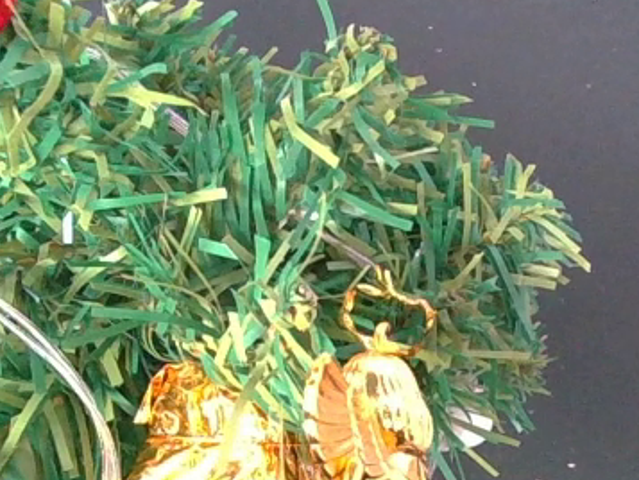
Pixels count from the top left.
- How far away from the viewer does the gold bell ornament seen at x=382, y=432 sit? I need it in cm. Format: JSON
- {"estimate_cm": 8.6}
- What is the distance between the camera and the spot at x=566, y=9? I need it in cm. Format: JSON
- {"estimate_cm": 45.9}
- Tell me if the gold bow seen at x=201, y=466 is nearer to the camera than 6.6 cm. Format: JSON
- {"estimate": false}
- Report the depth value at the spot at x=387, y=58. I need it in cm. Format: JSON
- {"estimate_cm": 11.0}
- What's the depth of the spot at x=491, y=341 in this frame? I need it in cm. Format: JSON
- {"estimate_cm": 14.3}
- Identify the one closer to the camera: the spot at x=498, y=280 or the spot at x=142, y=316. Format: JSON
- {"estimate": "spot at x=142, y=316"}
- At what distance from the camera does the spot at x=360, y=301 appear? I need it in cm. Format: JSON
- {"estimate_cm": 13.1}
